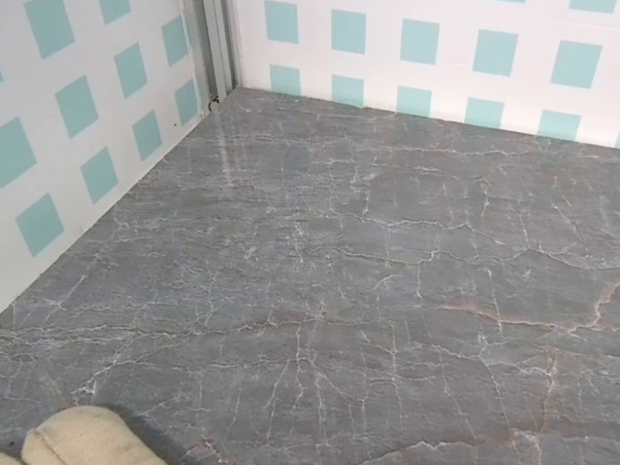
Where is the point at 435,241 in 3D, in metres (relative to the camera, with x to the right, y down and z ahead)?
(0.087, 0.007, 0.360)

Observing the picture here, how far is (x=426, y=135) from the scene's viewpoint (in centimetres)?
49.1

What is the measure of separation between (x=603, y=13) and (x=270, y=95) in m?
0.308

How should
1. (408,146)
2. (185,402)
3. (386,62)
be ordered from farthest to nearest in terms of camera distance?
(386,62) > (408,146) > (185,402)

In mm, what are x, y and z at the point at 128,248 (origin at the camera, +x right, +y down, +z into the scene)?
(-126, 13, 388)

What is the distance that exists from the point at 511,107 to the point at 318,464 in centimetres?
38.5

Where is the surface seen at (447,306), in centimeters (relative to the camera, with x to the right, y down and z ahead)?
(8.2, 4.2, 30.7)

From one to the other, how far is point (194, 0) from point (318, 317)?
1.112 ft

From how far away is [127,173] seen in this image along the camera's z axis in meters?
0.481

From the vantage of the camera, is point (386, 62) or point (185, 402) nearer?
point (185, 402)

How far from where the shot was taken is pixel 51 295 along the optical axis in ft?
1.164

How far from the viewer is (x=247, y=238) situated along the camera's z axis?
381 millimetres

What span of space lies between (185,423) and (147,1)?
1.148 ft

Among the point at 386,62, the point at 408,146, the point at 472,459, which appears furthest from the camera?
the point at 386,62

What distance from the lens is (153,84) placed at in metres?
0.494

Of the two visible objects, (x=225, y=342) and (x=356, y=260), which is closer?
(x=225, y=342)

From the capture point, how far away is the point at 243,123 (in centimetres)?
52.5

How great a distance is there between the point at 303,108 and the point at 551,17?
0.230m

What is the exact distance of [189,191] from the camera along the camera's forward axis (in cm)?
44.1

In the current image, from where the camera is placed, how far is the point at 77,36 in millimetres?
422

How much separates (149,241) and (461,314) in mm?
225

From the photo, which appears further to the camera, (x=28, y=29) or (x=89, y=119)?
(x=89, y=119)

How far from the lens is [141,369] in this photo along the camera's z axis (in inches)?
11.37
